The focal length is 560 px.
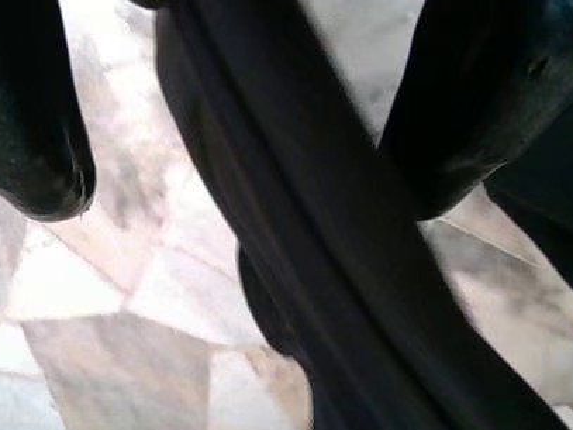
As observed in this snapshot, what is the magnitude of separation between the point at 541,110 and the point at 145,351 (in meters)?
0.880

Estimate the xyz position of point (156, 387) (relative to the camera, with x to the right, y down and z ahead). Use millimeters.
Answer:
(-216, 286, 905)

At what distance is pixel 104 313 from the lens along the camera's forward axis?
83.8cm

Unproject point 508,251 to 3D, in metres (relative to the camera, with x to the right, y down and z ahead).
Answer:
(0.346, 0.058, 0.917)

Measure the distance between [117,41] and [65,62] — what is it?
668 mm

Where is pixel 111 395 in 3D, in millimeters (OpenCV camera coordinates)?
(-293, 302, 900)

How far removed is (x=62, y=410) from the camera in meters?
0.897

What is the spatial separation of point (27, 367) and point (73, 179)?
0.902m

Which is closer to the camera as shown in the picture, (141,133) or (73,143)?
(73,143)

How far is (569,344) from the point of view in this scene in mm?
1005

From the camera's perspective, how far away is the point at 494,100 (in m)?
0.068

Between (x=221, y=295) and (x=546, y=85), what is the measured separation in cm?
81.5

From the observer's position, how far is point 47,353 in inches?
33.48

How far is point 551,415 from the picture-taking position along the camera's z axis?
0.230 ft

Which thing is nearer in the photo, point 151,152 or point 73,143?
point 73,143

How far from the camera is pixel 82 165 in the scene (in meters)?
0.081

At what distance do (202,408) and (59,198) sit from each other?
0.923 metres

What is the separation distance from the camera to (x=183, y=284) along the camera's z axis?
2.754 ft

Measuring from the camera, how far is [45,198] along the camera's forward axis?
3.09 inches

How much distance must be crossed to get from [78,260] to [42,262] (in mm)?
52
